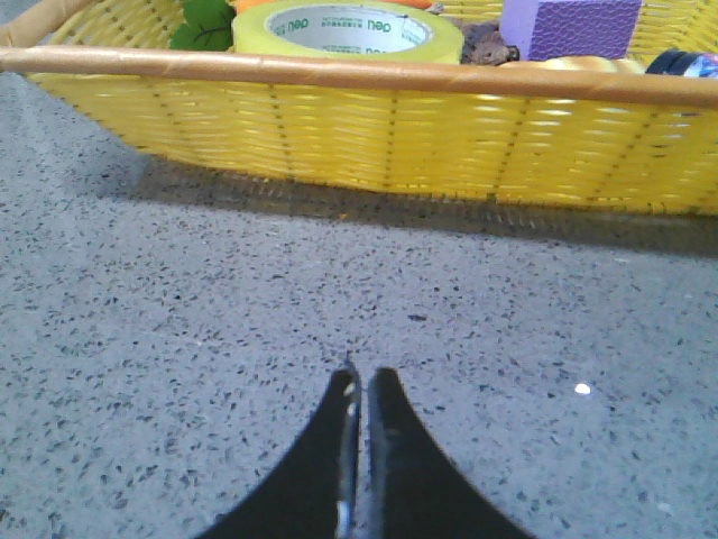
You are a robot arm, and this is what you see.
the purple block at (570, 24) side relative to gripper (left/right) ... right
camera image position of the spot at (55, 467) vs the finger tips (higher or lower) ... lower
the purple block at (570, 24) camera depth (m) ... 0.312
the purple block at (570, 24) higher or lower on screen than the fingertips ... higher
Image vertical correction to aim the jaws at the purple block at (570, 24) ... up
